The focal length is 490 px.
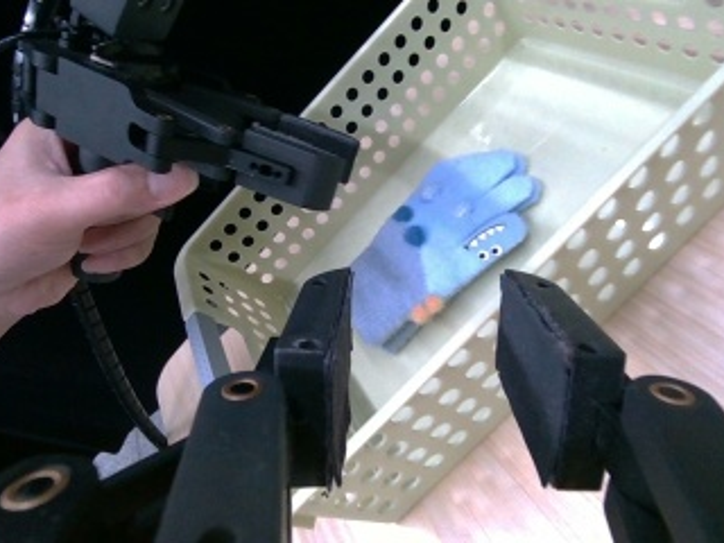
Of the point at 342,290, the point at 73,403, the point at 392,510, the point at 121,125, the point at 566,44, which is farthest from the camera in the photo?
the point at 73,403

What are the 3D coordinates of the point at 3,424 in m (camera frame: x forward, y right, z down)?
(1.210, -0.868, 0.370)

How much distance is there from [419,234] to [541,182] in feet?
0.25

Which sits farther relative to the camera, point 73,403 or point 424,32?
point 73,403

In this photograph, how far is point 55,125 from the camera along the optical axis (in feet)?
0.65

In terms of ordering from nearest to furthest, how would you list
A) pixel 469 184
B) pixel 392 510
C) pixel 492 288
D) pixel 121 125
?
pixel 121 125, pixel 392 510, pixel 492 288, pixel 469 184

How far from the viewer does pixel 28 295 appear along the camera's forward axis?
0.23 m

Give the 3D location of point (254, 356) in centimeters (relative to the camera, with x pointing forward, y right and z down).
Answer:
(30.8, -6.6, 5.3)

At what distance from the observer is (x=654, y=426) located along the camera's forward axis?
0.195ft

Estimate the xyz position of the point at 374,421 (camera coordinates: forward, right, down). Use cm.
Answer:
(17.2, 0.4, 5.3)

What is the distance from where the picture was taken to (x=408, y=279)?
0.27 meters

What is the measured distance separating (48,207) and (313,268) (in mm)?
189

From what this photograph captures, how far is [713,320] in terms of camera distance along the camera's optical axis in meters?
0.20

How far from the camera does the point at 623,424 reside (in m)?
0.07

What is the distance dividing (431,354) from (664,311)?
114 mm

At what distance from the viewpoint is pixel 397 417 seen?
182 mm

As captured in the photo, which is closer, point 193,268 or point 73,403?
point 193,268

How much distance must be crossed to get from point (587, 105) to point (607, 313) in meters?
0.14

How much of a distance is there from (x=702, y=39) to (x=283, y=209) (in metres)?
0.25

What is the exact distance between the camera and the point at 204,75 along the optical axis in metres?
0.26

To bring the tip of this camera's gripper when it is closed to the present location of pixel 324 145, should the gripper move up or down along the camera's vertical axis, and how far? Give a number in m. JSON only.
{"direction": "up", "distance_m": 0.067}

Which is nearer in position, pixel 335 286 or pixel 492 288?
pixel 335 286

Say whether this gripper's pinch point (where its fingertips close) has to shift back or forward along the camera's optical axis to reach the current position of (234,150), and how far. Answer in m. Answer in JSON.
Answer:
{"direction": "forward", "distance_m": 0.085}

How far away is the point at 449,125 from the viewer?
1.156 ft

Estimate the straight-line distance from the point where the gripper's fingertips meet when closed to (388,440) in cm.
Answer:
9.4

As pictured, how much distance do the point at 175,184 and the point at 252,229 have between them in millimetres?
127

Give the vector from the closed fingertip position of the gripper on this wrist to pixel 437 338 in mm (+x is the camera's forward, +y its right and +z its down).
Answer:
(159, 30, 30)
